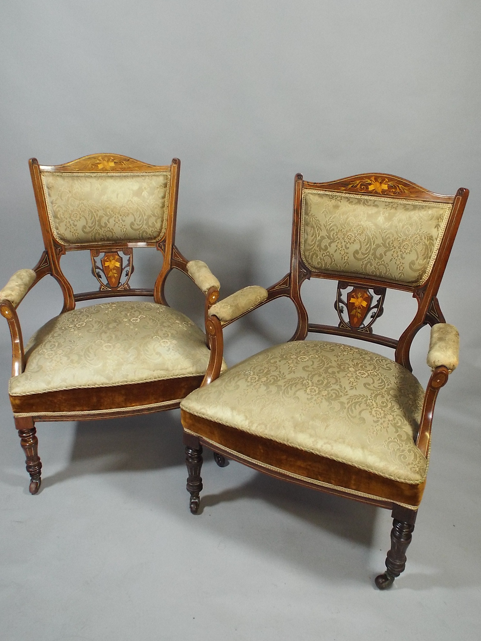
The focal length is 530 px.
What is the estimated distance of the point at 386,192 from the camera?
70.3 inches

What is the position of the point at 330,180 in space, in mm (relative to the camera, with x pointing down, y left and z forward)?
(-618, -399, 2366)

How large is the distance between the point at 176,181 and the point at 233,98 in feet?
1.90

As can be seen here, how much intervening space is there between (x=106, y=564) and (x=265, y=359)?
0.80m

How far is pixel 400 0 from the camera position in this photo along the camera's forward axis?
7.04ft

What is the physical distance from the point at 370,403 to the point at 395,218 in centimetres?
64

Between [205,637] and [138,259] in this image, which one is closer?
[205,637]

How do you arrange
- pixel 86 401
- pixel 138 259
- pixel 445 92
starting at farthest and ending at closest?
pixel 138 259
pixel 445 92
pixel 86 401

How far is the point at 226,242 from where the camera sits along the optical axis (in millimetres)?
2695

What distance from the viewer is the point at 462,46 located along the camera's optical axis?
2.16 meters

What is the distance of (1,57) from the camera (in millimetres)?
2481

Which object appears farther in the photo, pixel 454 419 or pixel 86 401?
pixel 454 419

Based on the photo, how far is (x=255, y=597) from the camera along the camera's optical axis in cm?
155

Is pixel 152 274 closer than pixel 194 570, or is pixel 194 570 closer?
pixel 194 570

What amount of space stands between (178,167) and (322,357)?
98 cm

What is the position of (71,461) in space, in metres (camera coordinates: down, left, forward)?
(0.55, 0.66, 2.08)

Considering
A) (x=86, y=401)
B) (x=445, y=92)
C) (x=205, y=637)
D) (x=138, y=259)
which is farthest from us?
(x=138, y=259)

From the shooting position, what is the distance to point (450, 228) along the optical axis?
171cm

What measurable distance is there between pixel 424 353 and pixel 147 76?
188 cm

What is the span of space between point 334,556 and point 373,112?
1792mm

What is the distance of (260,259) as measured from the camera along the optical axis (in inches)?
106

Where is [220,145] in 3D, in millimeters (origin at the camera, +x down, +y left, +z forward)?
(-828, 94, 2520)

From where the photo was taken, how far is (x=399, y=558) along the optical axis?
1.50 metres
